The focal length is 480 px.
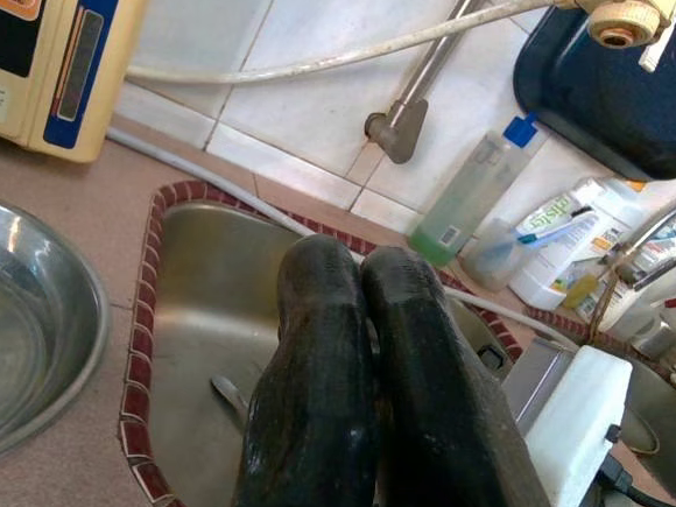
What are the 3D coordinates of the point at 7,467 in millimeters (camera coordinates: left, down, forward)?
(122, 79, 169)

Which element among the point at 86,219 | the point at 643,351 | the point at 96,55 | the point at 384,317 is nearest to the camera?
the point at 384,317

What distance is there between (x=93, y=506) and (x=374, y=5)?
1.540 feet

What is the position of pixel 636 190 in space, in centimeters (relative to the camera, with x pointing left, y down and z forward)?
(-40.6, -8.6, 63.7)

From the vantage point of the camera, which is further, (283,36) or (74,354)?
(283,36)

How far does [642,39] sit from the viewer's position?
0.337m

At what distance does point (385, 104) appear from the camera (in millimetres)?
528

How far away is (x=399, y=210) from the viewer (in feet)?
2.023

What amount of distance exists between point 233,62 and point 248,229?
0.540ft

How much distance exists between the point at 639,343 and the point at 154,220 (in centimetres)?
85.5

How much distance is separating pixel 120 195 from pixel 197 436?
0.216 m

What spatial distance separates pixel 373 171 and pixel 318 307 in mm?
515

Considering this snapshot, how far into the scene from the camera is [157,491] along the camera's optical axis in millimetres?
191

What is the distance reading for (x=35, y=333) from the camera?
21.1 cm

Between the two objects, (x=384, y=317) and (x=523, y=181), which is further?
(x=523, y=181)

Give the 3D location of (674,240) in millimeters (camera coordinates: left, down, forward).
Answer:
(-515, -20, 719)

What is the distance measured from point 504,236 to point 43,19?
0.536 metres

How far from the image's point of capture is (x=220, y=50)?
17.47 inches

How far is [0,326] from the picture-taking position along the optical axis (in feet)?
0.679

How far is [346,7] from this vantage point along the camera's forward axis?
1.502 ft

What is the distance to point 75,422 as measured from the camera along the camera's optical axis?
0.195 m

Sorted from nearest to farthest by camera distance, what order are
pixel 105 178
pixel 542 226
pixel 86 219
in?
pixel 86 219
pixel 105 178
pixel 542 226

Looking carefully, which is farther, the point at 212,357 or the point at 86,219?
the point at 212,357
